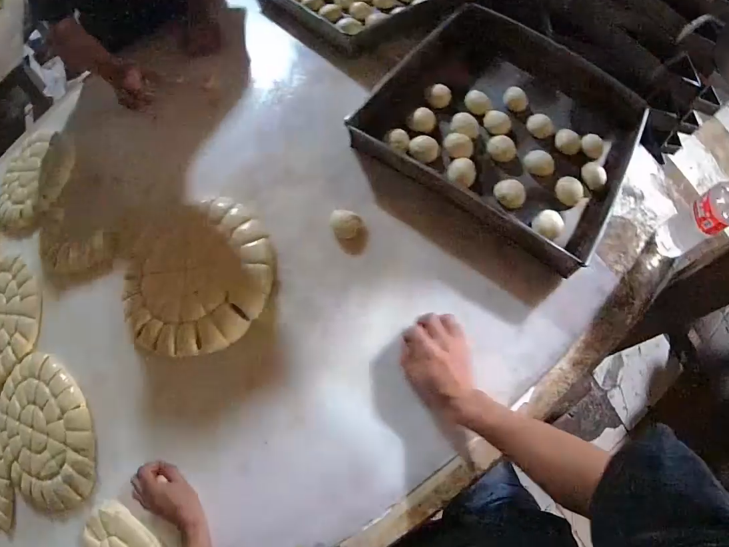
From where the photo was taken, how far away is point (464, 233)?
575 millimetres

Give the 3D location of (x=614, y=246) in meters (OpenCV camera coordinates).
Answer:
(0.408, -0.046, 0.582)

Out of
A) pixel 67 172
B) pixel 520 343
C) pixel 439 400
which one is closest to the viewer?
pixel 439 400

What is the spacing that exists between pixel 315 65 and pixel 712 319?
179.6 centimetres

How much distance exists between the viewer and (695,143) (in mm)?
1562

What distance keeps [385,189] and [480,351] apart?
27.5cm

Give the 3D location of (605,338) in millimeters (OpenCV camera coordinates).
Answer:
(364, 97, 538)

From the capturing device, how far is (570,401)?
1.315 metres

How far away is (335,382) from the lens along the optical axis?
0.537 metres

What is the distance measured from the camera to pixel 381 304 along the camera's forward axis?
1.860 feet

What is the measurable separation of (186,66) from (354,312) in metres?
0.641

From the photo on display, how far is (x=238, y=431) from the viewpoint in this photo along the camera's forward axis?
21.17 inches

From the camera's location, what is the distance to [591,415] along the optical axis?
4.242ft

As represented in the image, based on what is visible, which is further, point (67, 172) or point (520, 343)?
point (67, 172)

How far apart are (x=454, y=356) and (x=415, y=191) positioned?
24.7cm

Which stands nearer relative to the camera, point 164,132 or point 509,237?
point 509,237

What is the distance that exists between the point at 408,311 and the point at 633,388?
1.308 m

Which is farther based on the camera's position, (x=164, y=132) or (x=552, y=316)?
(x=164, y=132)

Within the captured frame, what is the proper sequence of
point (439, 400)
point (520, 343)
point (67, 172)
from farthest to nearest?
point (67, 172)
point (520, 343)
point (439, 400)

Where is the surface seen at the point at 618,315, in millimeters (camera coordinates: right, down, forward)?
(392, 63, 544)

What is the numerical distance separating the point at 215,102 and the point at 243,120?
0.276 ft

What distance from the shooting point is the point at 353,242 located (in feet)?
1.968

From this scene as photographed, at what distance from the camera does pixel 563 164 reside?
627mm
